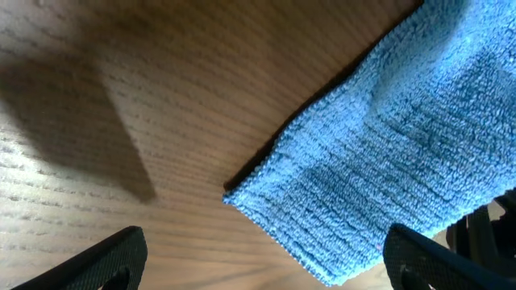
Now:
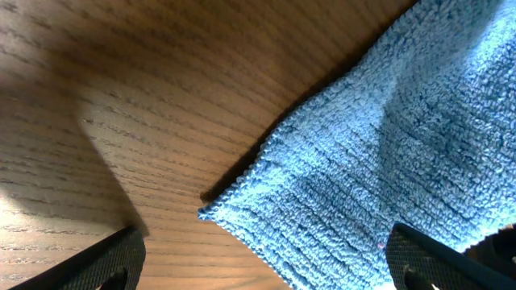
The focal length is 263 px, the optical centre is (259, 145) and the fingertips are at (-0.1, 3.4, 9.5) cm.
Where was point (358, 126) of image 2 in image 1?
[354, 124]
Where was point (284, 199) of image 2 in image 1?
[293, 187]
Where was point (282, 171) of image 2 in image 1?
[291, 163]
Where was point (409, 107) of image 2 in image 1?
[396, 108]
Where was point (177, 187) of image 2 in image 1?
[206, 176]
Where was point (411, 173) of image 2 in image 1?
[400, 164]
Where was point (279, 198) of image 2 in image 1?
[288, 186]
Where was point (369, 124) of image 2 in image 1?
[363, 123]
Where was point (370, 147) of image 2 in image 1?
[365, 143]
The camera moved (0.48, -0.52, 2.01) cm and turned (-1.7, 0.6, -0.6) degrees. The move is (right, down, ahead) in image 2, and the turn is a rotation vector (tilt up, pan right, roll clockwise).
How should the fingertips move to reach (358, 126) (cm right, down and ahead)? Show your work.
Same point in image 1: (354, 124)
Lens distortion: small
Corrected for the turn = (354, 124) rotated by (1.7, -0.6, 0.6) degrees = (351, 117)
Shift in y = 117 - 126 = -9 px, too small to triangulate
Depth ≈ 10.1 cm
Right of the camera = (x - centre x) · depth / focal length = (358 - 259) · 10.1 / 263 = 3.8 cm
Down from the camera = (y - centre y) · depth / focal length = (126 - 145) · 10.1 / 263 = -0.7 cm
From the fingertips = (right, down, depth) - fingertips = (3.8, -0.7, 10.1) - (-0.1, 3.4, 9.5) = (3.9, -4.1, 0.6) cm
Would the fingertips close on that exact spot? no
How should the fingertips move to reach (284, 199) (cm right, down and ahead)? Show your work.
Same point in image 1: (293, 187)
Lens distortion: small
Corrected for the turn = (293, 187) rotated by (1.7, -0.6, 0.6) degrees = (290, 179)
Shift in y = 179 - 199 = -20 px
Pixels from centre = 179 - 145 = 34 px
Depth = (focal length · move down - pixels from centre · move ahead) / shift = (263 · (-0.52) - 34 · 2.01) / (-20) = (-136.76 - 68.34) / (-20) = -205.1 / (-20) = 10.3 cm
Right of the camera = (x - centre x) · depth / focal length = (284 - 259) · 10.3 / 263 = 1.0 cm
Down from the camera = (y - centre y) · depth / focal length = (199 - 145) · 10.3 / 263 = 2.1 cm
From the fingertips = (right, down, depth) - fingertips = (1.0, 2.1, 10.3) - (-0.1, 3.4, 9.5) = (1.1, -1.3, 0.8) cm
Would the fingertips close on that exact spot? maybe
